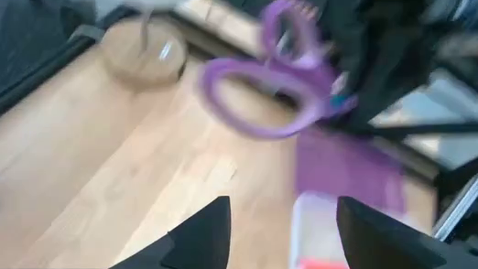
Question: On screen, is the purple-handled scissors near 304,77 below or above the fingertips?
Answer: Above

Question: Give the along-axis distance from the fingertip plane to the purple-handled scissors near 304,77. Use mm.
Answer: 91 millimetres

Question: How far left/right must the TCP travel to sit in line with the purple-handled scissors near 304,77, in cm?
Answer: Right 1.7 centimetres

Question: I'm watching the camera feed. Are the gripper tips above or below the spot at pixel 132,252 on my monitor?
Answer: Above

